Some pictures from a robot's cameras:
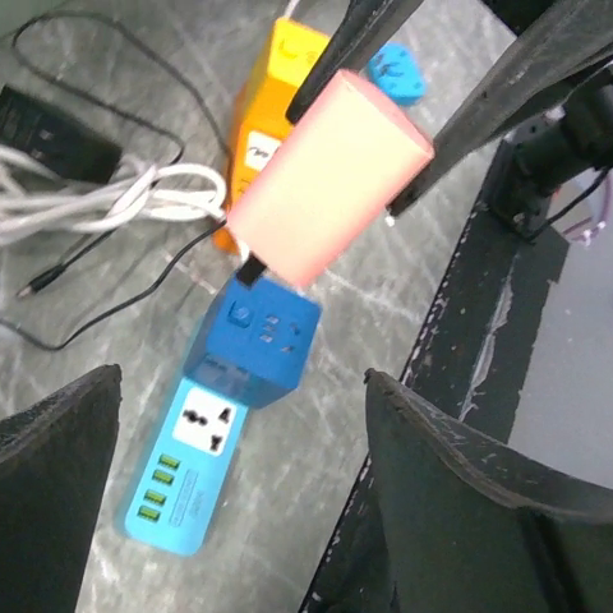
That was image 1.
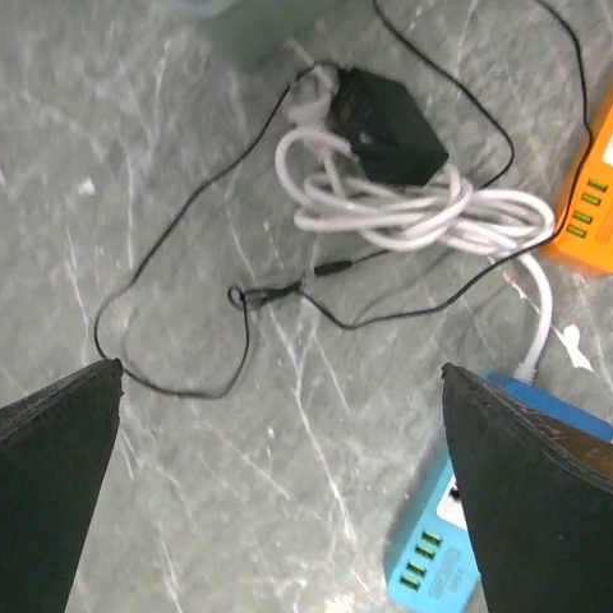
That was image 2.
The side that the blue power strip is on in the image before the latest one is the left.
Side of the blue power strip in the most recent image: right.
